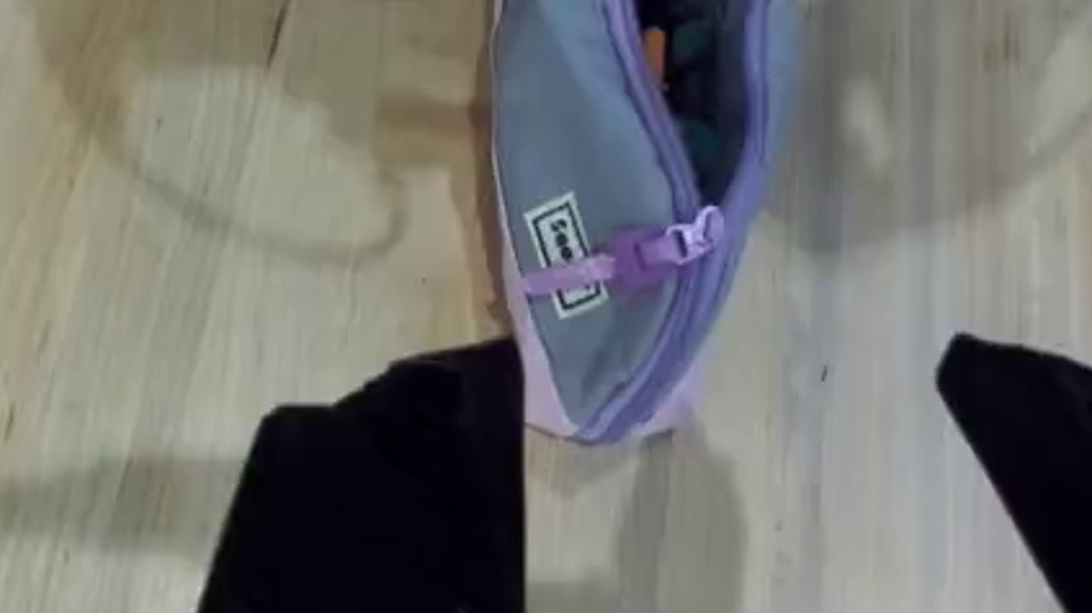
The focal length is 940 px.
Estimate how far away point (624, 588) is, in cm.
35.1
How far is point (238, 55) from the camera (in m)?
0.371
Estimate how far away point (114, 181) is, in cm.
34.8
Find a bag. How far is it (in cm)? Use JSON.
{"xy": [603, 132], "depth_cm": 30.2}
